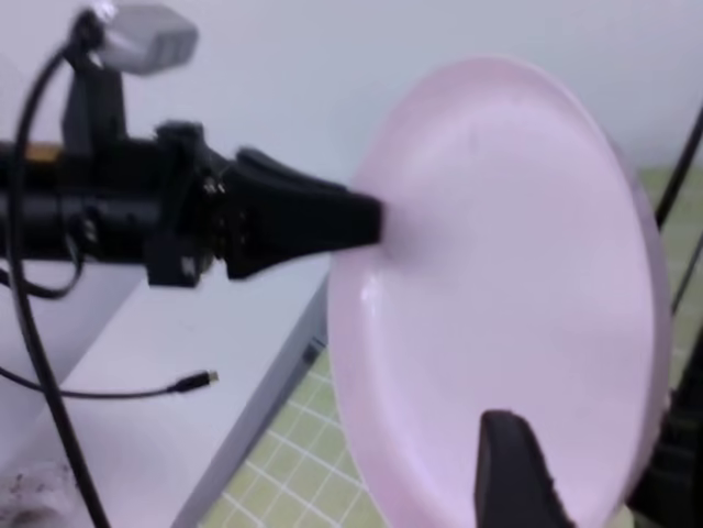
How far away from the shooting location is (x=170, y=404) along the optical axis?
82.2 cm

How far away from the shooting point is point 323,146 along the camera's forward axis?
94.3cm

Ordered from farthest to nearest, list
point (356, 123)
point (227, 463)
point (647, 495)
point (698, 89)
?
point (356, 123) > point (227, 463) > point (698, 89) > point (647, 495)

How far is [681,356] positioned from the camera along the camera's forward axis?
48.4cm

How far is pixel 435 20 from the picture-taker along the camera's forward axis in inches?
24.97

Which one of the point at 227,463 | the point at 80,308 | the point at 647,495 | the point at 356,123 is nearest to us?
the point at 647,495

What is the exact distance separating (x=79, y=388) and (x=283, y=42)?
0.589 m

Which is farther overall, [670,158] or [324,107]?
[324,107]

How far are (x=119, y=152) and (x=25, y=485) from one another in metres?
0.652

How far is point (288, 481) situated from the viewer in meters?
0.619

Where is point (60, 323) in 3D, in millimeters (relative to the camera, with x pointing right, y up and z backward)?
(-447, -65, -1080)

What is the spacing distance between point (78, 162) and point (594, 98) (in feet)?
1.552

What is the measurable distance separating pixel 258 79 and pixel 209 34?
3.19 inches

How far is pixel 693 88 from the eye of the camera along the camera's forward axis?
1.814 feet

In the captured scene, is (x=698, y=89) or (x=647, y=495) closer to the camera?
(x=647, y=495)

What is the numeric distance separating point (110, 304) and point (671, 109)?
0.879 meters

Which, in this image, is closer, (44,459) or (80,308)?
(44,459)

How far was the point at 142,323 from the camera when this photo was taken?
1.009 meters

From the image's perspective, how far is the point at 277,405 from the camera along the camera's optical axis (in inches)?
29.08

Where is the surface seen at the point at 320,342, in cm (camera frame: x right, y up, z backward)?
(-2.3, -6.8, -76.9)

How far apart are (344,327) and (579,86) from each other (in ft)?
1.170

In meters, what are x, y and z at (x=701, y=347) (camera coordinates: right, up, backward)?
(0.248, -0.044, -0.463)

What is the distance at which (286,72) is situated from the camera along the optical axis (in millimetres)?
836
